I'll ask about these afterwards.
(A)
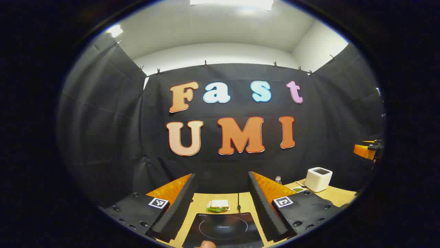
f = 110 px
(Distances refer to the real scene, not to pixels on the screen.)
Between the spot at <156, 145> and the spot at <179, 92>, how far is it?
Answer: 57.4 centimetres.
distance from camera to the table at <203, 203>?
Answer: 54.9 centimetres.
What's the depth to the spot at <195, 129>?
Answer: 83.7 centimetres.
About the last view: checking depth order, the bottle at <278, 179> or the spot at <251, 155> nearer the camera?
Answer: The bottle at <278, 179>.
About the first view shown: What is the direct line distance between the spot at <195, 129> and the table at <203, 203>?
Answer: 62.9 centimetres.
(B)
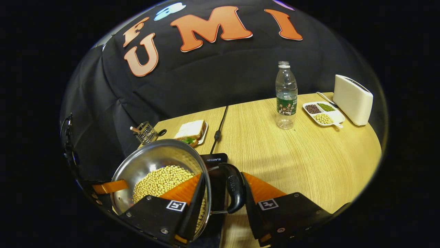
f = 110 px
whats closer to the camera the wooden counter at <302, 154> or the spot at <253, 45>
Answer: The wooden counter at <302, 154>.
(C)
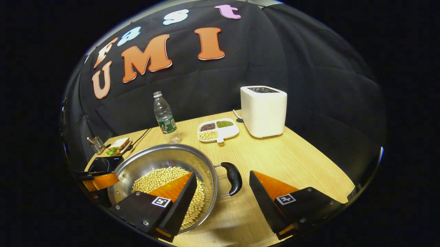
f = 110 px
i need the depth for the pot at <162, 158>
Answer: 25.0 centimetres.
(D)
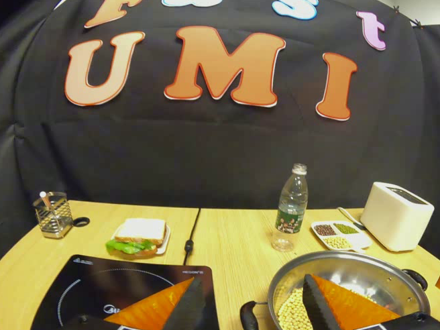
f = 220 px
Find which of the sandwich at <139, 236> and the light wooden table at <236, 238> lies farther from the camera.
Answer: The light wooden table.
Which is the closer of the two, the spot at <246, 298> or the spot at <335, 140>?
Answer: The spot at <246, 298>.
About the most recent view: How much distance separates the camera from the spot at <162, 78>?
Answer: 61.4 centimetres.
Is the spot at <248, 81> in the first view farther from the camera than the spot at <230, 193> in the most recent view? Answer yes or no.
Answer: Yes.
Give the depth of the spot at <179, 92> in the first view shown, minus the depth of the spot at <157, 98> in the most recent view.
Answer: 28.6 centimetres.
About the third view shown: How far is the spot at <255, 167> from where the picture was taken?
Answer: 23.3 centimetres.
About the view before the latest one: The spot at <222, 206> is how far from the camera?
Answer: 15.1 centimetres.
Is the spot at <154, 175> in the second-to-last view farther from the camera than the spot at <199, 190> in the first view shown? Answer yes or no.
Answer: No.
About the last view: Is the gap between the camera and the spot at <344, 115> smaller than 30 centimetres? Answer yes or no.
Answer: No.
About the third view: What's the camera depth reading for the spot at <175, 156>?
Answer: 24.8 centimetres.
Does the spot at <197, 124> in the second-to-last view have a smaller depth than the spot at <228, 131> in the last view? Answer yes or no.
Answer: Yes.
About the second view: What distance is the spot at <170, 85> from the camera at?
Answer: 51.9 centimetres.
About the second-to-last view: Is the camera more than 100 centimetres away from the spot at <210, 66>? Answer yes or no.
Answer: No.
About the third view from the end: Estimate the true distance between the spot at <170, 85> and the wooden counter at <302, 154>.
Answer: 66.1 centimetres.
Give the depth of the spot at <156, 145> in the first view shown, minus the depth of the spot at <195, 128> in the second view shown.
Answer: 47.9 centimetres.
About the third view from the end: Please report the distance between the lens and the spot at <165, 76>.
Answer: 48.2 centimetres.
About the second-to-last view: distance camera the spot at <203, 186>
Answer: 19.8 centimetres.
